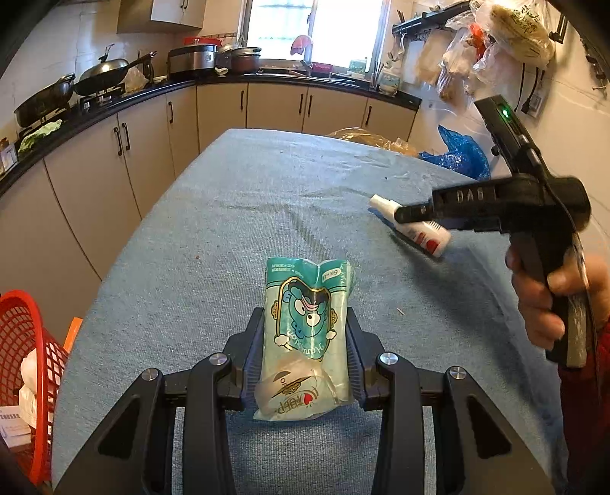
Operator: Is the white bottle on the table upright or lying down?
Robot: Lying
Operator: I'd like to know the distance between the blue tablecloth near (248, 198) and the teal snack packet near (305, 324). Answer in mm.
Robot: 173
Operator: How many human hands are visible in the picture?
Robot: There is one human hand visible.
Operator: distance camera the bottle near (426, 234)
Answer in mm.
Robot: 209
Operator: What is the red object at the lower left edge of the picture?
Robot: A plastic basket
